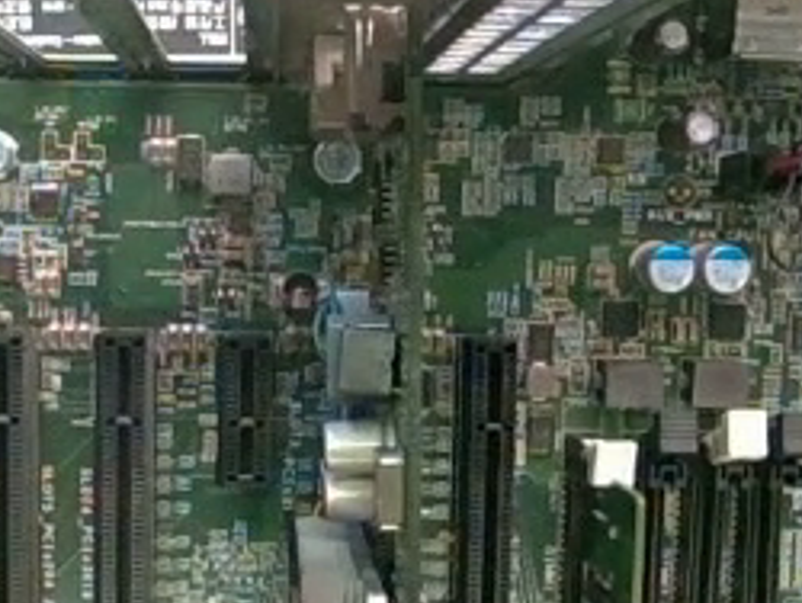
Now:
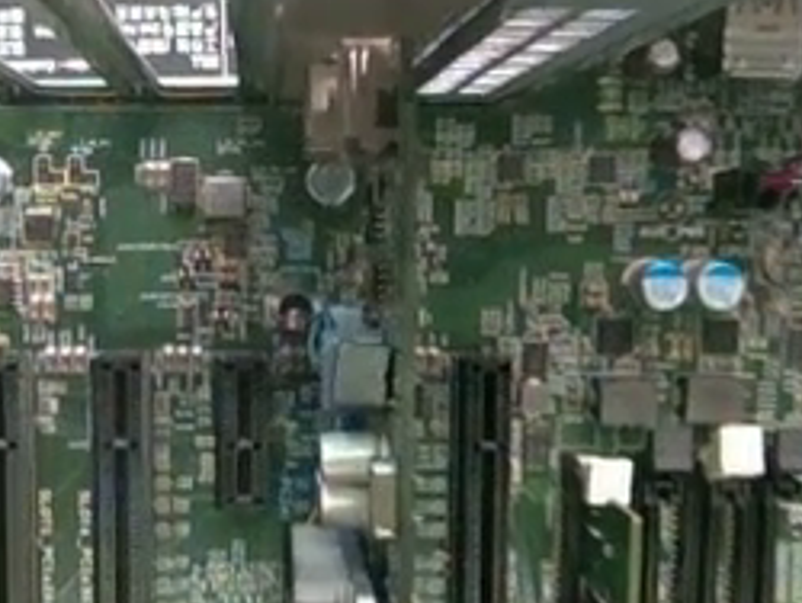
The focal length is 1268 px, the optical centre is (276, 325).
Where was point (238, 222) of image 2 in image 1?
[244, 200]
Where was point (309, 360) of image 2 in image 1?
[313, 342]
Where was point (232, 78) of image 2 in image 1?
[240, 56]
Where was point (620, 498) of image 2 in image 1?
[625, 480]
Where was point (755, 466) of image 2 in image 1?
[760, 449]
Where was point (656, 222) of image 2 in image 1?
[663, 206]
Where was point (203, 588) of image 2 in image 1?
[205, 568]
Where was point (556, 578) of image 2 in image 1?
[559, 562]
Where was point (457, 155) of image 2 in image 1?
[464, 135]
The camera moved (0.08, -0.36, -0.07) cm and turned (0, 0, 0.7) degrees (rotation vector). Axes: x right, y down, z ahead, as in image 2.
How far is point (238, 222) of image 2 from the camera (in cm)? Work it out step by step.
Same point in image 1: (244, 200)
Lens distortion: small
With the camera's turn undone = (244, 200) rotated by (0, 0, -0.7) degrees = (242, 200)
Shift in y = 200 − 222 = -22 px
Pixels from centre = 200 − 325 = -125 px
Depth = (focal length × move down − pixels from centre × move ahead) ÷ shift = (1268 × (-0.36) − (-125) × (-0.07)) ÷ (-22) = (-456.48 − 8.75) ÷ (-22) = -465.23 ÷ (-22) = 21.1 cm
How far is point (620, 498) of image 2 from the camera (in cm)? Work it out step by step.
Same point in image 1: (625, 480)
Lens distortion: small
With the camera's turn undone = (625, 480) rotated by (0, 0, -0.7) degrees = (627, 476)
Shift in y = 476 − 498 = -22 px
Pixels from centre = 476 − 325 = 151 px
Depth = (focal length × move down − pixels from centre × move ahead) ÷ shift = (1268 × (-0.36) − 151 × (-0.07)) ÷ (-22) = (-456.48 − (-10.57)) ÷ (-22) = -445.91 ÷ (-22) = 20.3 cm
